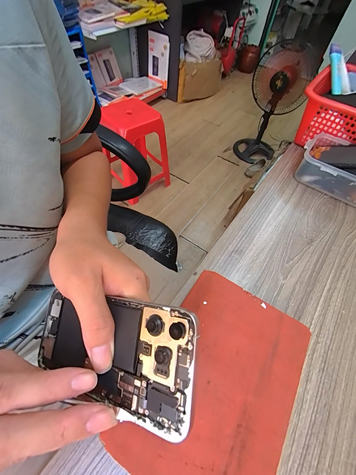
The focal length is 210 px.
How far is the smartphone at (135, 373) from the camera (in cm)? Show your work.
Edges: (38, 350), (193, 378)
True span parallel to the image plane: about 12.7 cm
Span in pixels = sqrt((193 - 38)^2 + (378 - 350)^2) = 158 px
Depth = focal length * true span / span in pixels = 210 * 12.7 / 158 = 16.9 cm
